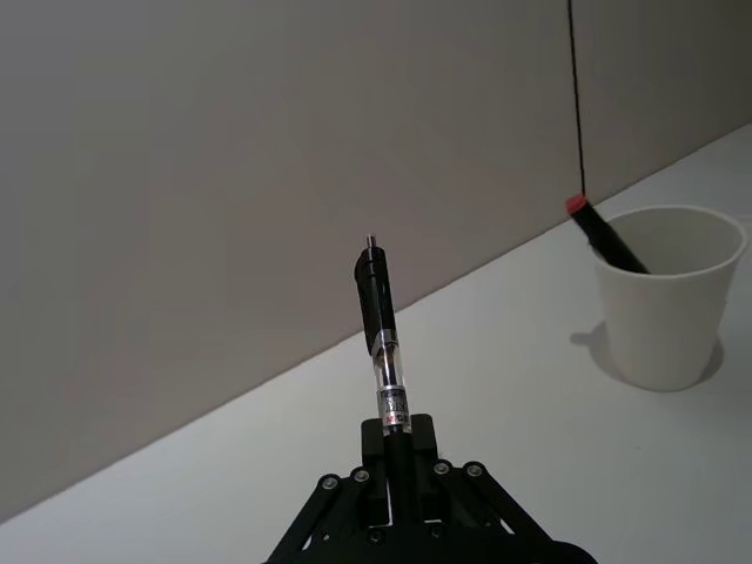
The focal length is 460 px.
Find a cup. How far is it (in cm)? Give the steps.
Pixel: (664, 314)
Edges: (628, 379), (684, 206)
Size in the image = sqrt((684 - 628)^2 + (379 - 206)^2) = 182 px
True size ≈ 13.9 cm
Distance from the camera = focal length * true size / size in the image = 460 * 13.9 / 182 = 35.1 cm
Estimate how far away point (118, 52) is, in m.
0.342
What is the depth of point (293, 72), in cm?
39.7
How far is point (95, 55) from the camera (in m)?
0.338
